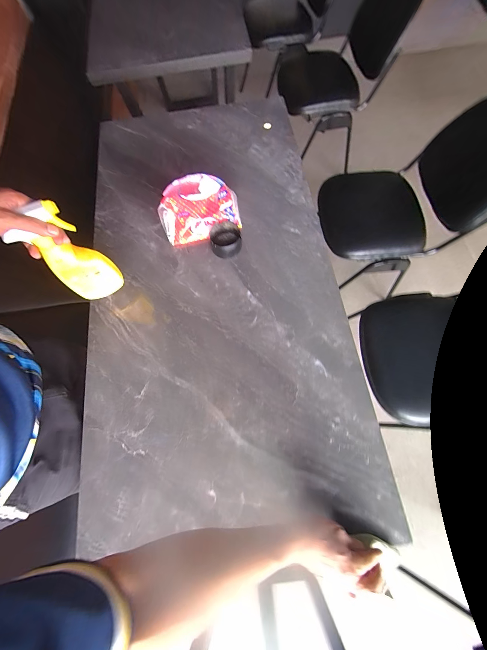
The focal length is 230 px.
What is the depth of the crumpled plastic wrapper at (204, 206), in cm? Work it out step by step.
Edge pixels: (160, 222), (236, 196)
True size ~ 20.0 cm
Size in pixels = sqrt((236 - 160)**2 + (222 - 196)**2) = 80 px
Depth = focal length * true size / size in pixels = 230 * 20.0 / 80 = 57.5 cm
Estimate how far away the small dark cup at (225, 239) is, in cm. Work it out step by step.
Edge pixels: (225, 221), (225, 258)
True size ~ 9.1 cm
Size in pixels = 258 - 221 = 37 px
Depth = focal length * true size / size in pixels = 230 * 9.1 / 37 = 56.6 cm
